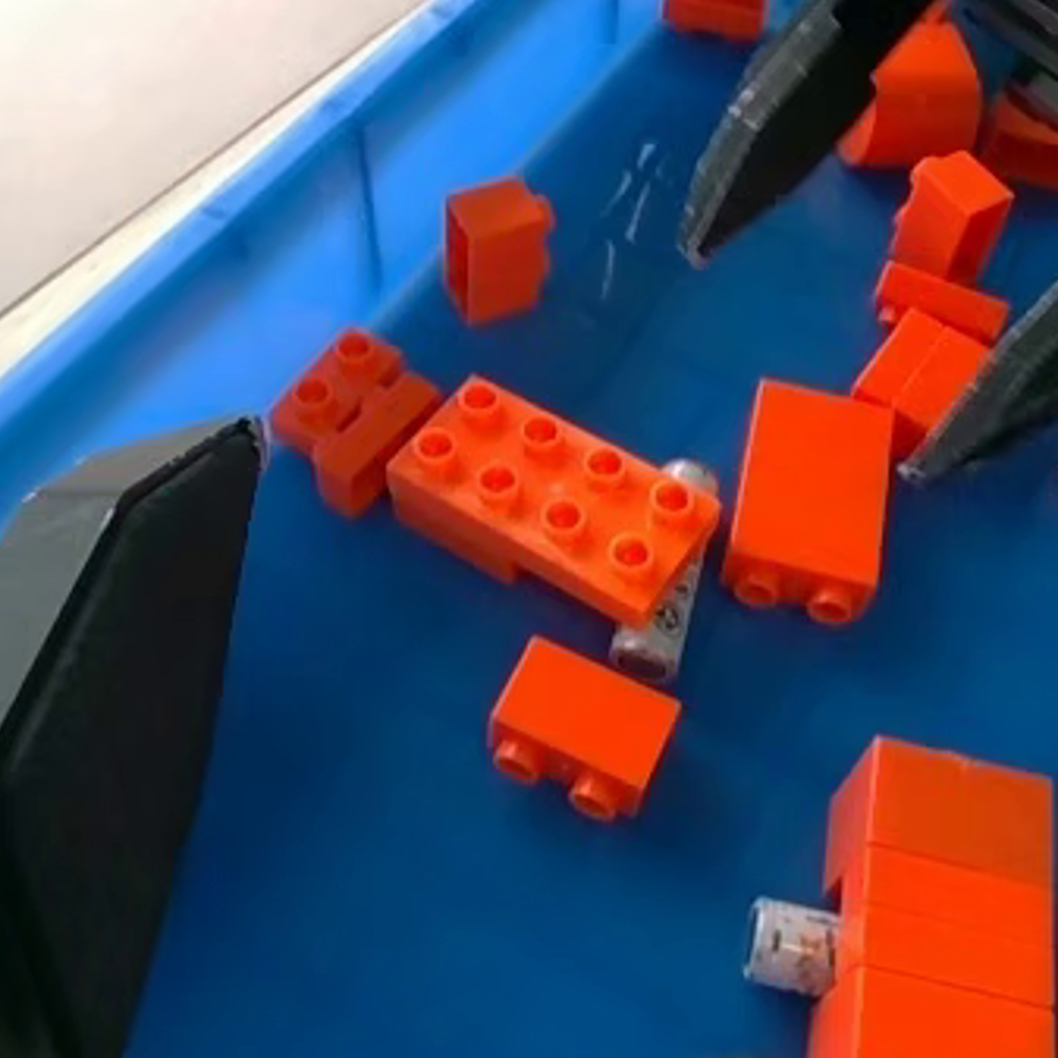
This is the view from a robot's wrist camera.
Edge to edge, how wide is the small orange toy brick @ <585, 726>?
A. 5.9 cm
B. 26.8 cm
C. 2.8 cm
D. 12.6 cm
C
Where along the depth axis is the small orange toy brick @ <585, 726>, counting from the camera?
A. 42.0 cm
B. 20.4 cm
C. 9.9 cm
B
